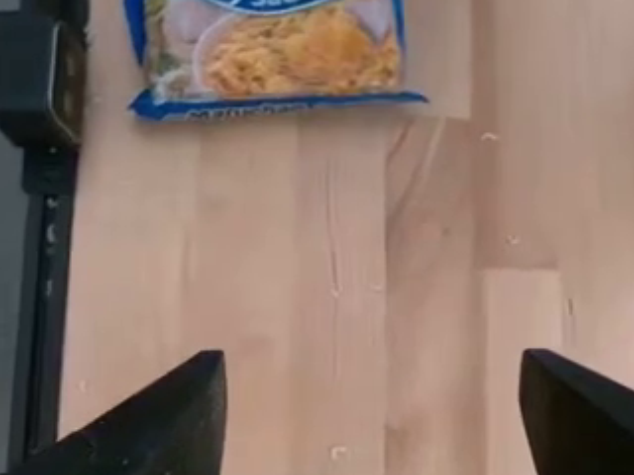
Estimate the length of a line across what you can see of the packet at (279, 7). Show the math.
Physical size ≈ 13.0 cm
Edges: (125, 11), (401, 5)
Size in the image = √((401 - 125)² + (11 - 5)²) = 276 px
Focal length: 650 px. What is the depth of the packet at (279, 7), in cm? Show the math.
Distance = focal length × physical size / size in the image = 650 × 13.0 / 276 = 30.6 cm
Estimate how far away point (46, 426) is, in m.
0.281
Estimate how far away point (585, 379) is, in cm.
9.2
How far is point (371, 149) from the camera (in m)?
0.324
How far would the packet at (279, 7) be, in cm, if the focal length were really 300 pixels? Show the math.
Distance = focal length × physical size / size in the image = 300 × 13.0 / 276 = 14.1 cm
